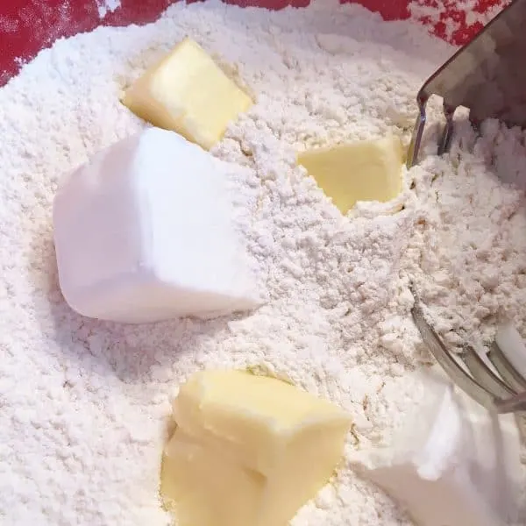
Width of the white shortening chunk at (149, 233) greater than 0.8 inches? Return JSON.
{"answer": true}

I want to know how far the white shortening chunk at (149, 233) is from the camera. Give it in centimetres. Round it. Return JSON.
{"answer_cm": 24}

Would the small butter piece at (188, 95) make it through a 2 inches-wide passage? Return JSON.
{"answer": true}

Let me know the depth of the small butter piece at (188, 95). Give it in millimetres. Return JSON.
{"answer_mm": 269}

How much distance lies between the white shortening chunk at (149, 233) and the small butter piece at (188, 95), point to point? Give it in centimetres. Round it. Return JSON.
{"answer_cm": 5}

